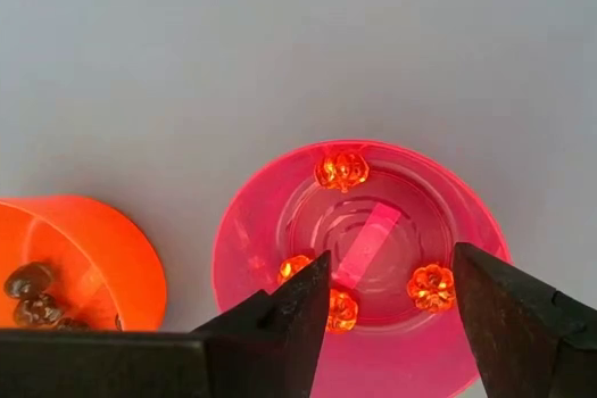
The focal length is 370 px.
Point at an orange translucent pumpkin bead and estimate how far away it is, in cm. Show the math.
Pixel: (342, 305)
Edge pixels: (340, 332), (344, 292)
Apparent span = √((344 - 340)² + (332 - 292)²) = 40 px
Physical span ≈ 2.0 cm
Depth = focal length × physical span / apparent span = 370 × 2.0 / 40 = 18.5 cm
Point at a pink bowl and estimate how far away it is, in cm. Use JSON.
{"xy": [390, 225], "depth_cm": 18.3}
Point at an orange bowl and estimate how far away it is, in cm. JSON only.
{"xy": [67, 232], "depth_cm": 15.8}
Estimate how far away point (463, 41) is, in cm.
16.0
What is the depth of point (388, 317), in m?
0.193
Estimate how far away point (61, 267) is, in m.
0.217
